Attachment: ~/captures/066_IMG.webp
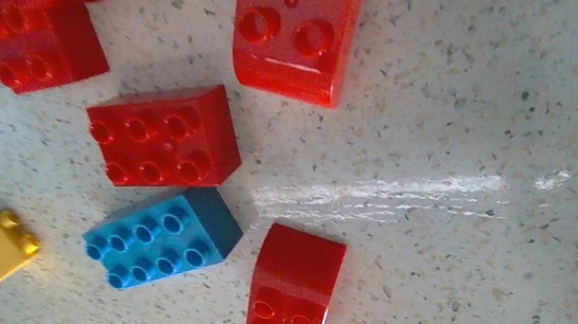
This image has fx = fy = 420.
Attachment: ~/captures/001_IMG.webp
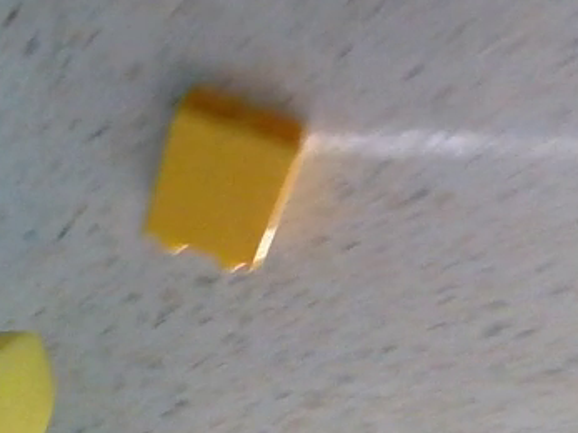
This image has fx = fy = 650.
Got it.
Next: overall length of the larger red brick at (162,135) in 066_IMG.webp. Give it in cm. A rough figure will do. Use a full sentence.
At its longest, the larger red brick at (162,135) in 066_IMG.webp measures roughly 5 cm.
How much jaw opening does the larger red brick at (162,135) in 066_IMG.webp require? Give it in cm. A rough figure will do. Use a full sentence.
The real width of the larger red brick at (162,135) in 066_IMG.webp is roughly 3 cm.
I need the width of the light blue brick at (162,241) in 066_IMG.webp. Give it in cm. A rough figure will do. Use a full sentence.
The width across the light blue brick at (162,241) in 066_IMG.webp works out to 3 cm.
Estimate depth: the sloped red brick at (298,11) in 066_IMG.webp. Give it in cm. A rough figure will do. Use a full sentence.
Seen from the camera, the sloped red brick at (298,11) in 066_IMG.webp lies at a depth of 11 cm.
